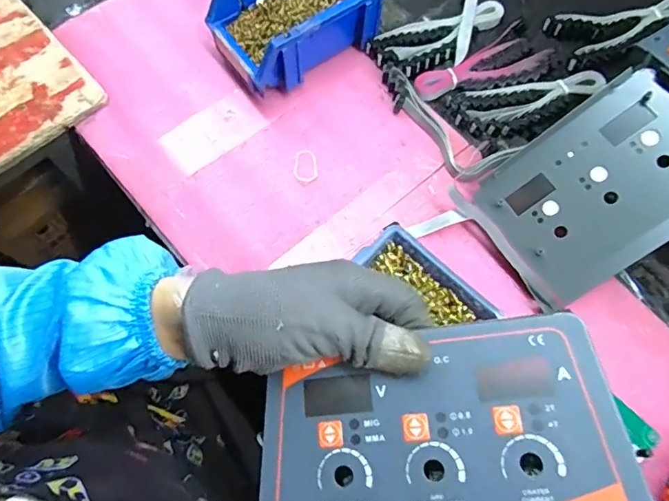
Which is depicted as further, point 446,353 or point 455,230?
point 455,230

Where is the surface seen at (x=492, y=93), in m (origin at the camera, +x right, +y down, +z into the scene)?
(0.158, -0.158, 0.510)

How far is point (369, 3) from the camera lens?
48.0 centimetres

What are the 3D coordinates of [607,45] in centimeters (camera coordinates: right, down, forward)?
(28.5, -21.5, 53.6)

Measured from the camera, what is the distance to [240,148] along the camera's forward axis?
1.608 feet

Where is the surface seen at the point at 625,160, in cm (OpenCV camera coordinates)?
(24.3, -7.5, 42.9)

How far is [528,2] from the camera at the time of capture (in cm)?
56.7

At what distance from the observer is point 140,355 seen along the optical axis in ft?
0.991

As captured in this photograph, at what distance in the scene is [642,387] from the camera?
1.373 feet

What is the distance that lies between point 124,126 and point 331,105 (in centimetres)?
20.8

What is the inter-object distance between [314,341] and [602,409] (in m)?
0.147

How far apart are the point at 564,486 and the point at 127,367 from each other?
24.8cm

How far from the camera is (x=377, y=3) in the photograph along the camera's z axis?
48.8 cm

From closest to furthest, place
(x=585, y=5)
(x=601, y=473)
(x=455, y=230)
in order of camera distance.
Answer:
1. (x=601, y=473)
2. (x=455, y=230)
3. (x=585, y=5)

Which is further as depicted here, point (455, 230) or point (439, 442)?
point (455, 230)

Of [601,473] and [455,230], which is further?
[455,230]

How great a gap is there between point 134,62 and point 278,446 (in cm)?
43.4

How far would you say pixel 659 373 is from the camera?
0.423 metres

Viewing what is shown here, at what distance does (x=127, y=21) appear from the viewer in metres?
0.548

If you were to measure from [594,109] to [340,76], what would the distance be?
240 millimetres

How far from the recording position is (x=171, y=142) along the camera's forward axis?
1.600 ft

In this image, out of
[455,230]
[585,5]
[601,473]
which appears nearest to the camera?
[601,473]

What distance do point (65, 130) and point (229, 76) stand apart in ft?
0.564
